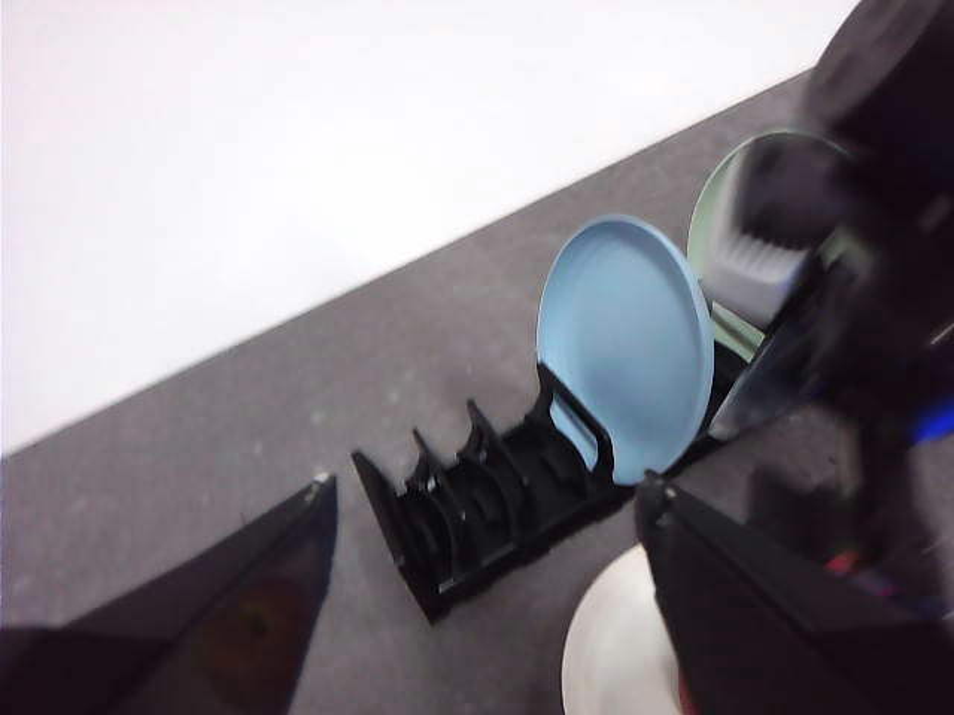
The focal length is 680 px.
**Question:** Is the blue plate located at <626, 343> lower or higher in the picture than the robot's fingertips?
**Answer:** higher

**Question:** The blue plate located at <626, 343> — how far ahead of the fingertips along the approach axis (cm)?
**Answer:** 40.1 cm

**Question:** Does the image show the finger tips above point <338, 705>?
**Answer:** yes

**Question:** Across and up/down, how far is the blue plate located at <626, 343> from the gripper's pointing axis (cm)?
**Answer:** 10.9 cm to the right; 10.5 cm down

